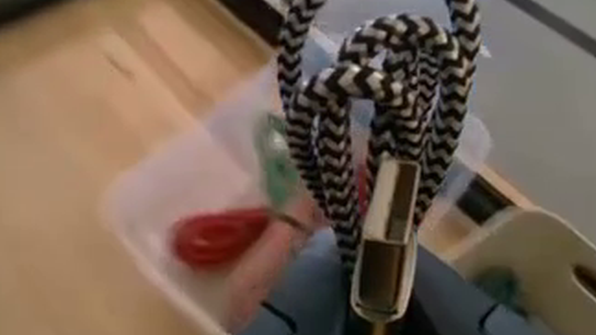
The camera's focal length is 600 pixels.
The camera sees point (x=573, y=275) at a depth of 33 centimeters.
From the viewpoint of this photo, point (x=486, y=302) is 8 centimeters away.
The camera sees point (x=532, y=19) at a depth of 184 centimeters.
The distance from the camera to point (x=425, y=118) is 8 centimeters.
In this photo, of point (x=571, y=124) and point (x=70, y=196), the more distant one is point (x=571, y=124).
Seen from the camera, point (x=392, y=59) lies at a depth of 9 centimeters.
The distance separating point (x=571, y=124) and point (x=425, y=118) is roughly 168 centimeters.
